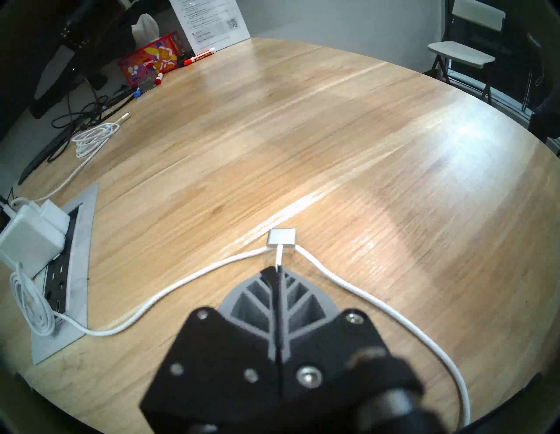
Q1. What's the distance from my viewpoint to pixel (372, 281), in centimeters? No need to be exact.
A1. Roughly 13 cm.

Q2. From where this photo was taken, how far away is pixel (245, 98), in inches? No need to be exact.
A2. Approximately 13 in.

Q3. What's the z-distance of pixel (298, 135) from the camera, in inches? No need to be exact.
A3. I'd say 9 in.

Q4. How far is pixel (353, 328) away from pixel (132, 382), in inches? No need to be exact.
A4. Around 6 in, point to point.

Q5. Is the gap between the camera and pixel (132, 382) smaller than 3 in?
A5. No.

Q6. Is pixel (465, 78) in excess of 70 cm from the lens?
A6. Yes.

